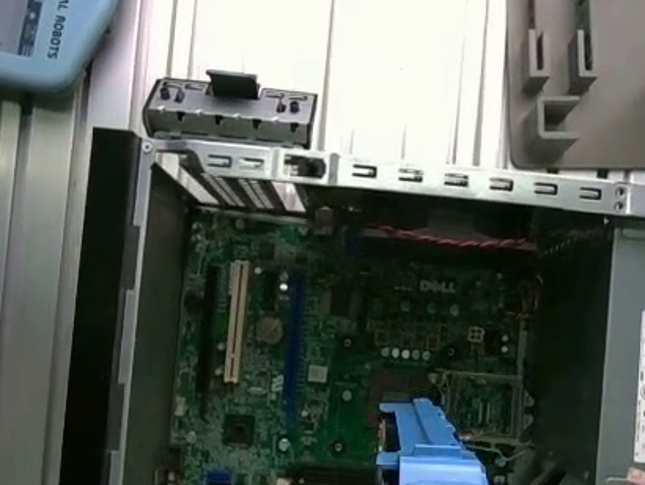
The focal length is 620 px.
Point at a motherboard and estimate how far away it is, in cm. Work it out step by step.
Position in the image: (312, 328)
Endpoints: (176, 376), (525, 416)
Apparent size = √((525 - 176)² + (416 - 376)²) = 351 px
True size ≈ 24.8 cm
Distance = focal length × true size / apparent size = 620 × 24.8 / 351 = 43.8 cm
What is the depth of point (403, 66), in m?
0.474
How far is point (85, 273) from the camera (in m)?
0.287
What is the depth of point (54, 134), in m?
0.459
